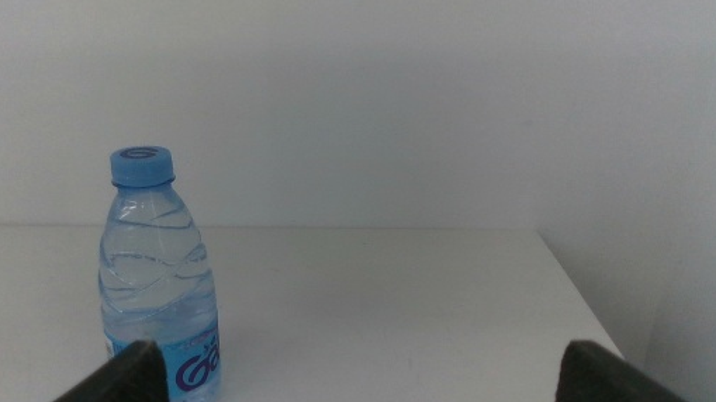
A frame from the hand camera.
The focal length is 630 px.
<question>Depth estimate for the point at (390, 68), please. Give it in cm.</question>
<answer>Maybe 59.1 centimeters.</answer>
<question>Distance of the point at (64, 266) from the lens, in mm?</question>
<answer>It's 556 millimeters away.</answer>
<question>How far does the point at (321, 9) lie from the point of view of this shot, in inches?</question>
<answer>The point at (321, 9) sits about 22.3 inches away.</answer>
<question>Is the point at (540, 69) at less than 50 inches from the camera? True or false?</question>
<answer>True</answer>
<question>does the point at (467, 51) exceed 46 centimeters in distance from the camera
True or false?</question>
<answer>True</answer>
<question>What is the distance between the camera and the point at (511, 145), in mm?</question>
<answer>626 millimeters or so.</answer>
